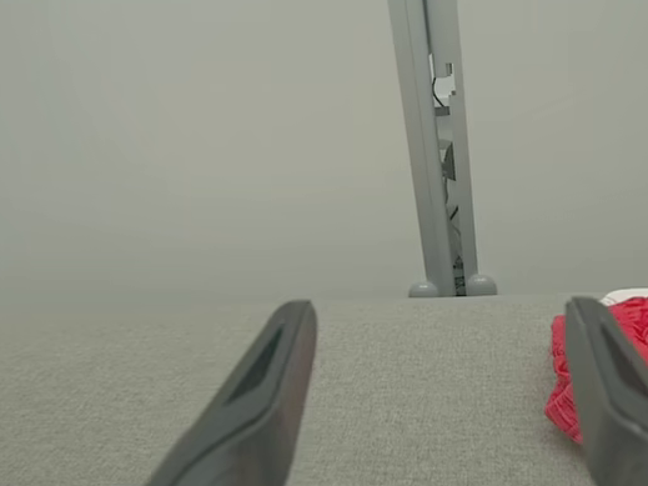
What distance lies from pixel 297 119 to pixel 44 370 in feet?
1.252

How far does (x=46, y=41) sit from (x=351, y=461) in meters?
0.659

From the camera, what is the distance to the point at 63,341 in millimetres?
513

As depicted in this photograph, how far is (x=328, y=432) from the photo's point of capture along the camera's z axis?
0.326 meters

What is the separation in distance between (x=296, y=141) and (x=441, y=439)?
493mm

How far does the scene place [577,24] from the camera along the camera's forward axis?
1.979 ft

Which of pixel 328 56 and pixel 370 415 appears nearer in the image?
pixel 370 415

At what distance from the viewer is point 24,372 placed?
468mm

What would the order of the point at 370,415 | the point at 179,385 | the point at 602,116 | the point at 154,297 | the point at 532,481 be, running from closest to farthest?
1. the point at 532,481
2. the point at 370,415
3. the point at 179,385
4. the point at 602,116
5. the point at 154,297

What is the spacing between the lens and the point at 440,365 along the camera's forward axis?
14.45 inches

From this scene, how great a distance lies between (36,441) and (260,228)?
1.467ft

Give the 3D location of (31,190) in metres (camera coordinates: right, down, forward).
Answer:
(-0.367, -0.069, 0.854)

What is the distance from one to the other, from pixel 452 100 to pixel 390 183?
122 mm

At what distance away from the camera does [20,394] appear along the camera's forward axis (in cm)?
43.7

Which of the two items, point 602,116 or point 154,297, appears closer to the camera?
point 602,116

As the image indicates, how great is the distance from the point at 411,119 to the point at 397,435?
0.450 m

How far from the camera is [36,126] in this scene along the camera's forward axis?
2.669 feet

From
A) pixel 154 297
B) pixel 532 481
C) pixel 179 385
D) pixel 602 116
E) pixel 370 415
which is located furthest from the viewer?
pixel 154 297

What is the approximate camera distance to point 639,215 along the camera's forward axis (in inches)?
26.36

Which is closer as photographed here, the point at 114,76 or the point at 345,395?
the point at 345,395

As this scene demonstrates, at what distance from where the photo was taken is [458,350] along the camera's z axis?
14.90 inches

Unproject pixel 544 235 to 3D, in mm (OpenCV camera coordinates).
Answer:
(264, -8, 712)

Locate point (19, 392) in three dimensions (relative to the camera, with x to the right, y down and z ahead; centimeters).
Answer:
(-19.3, 9.6, 43.7)
